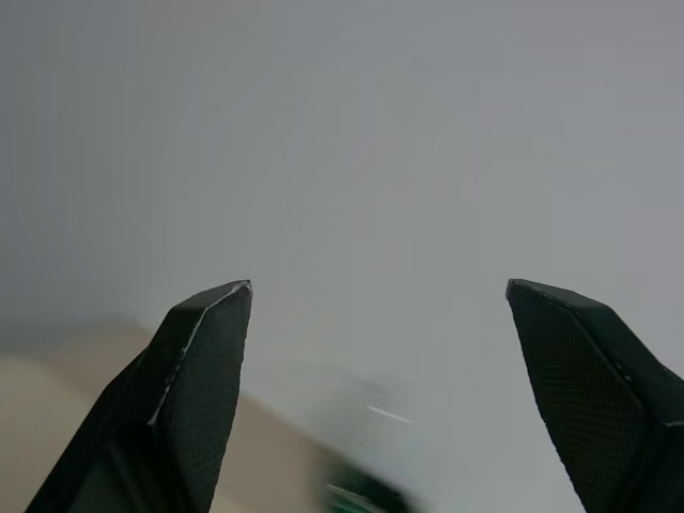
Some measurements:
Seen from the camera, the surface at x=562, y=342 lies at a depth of 0.078 meters.
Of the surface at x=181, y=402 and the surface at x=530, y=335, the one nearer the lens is the surface at x=181, y=402.
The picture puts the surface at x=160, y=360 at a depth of 0.064 meters.
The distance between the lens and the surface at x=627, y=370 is 0.063 meters.
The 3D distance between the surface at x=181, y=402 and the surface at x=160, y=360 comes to 0.007 meters.
